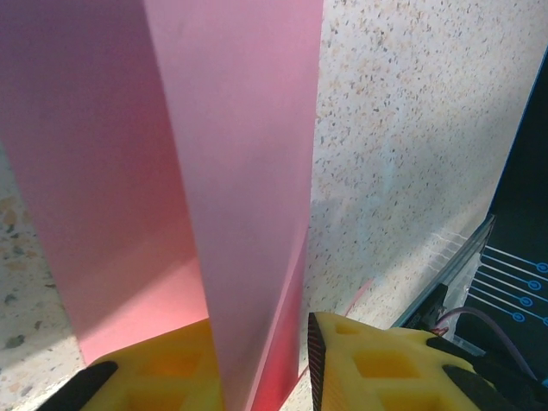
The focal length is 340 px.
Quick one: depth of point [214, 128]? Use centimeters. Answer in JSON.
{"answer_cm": 9.2}
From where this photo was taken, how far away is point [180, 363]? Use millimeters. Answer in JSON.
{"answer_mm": 69}
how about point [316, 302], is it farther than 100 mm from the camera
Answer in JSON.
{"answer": true}
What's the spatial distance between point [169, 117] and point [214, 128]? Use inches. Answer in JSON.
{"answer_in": 0.5}
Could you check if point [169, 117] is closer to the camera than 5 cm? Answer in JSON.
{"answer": false}
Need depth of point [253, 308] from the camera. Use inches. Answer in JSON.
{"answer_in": 3.8}
